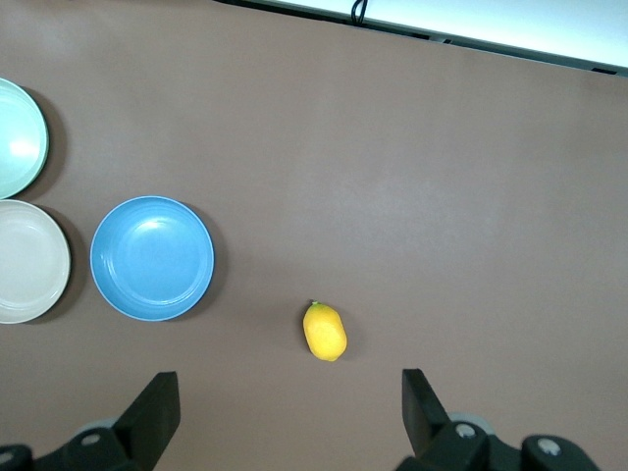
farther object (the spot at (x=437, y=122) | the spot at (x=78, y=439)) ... the spot at (x=437, y=122)
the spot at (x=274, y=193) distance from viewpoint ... 61.3 centimetres
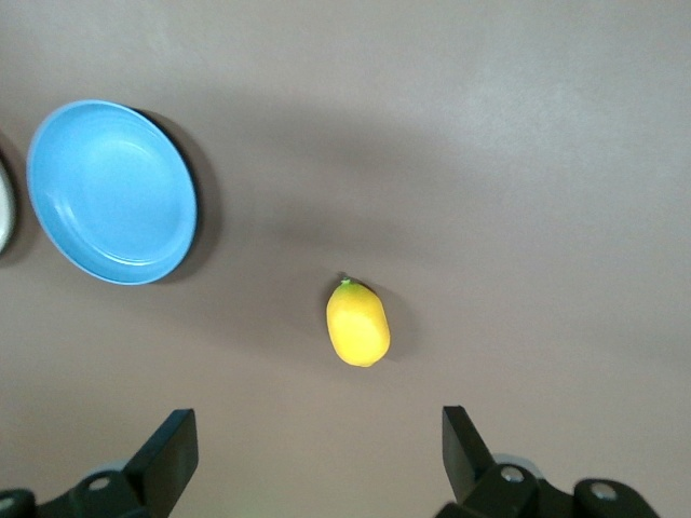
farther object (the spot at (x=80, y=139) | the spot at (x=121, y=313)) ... the spot at (x=121, y=313)
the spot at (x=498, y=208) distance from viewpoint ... 39.9 centimetres
